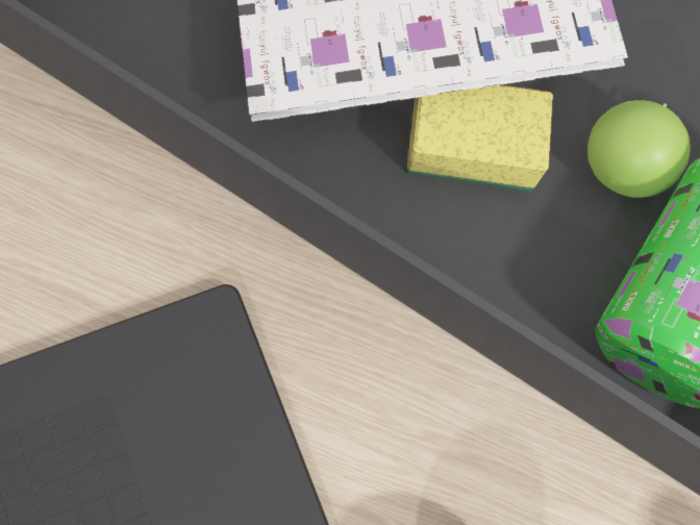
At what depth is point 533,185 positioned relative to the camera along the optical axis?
2.076ft

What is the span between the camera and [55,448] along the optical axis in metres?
0.560

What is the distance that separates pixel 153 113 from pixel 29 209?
11.1 cm

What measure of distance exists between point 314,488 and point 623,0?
420 mm

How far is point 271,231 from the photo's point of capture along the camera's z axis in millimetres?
626

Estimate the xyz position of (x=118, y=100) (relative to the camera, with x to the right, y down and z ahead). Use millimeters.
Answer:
(-150, -105, 606)

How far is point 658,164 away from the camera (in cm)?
59.4

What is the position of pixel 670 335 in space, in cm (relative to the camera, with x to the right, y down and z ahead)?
(18.0, 4.1, 52.8)

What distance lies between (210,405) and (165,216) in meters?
0.134

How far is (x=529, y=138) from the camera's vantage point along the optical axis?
0.612 m

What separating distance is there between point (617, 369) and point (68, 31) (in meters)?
0.438

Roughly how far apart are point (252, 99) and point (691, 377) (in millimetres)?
317

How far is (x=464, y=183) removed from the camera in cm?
64.1

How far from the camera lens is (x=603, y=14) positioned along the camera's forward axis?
608 mm

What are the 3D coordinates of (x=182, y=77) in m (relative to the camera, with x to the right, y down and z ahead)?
(-0.116, -0.128, 0.649)

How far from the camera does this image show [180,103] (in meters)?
0.643

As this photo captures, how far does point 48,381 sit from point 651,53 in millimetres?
476

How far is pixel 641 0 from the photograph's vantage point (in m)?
0.697
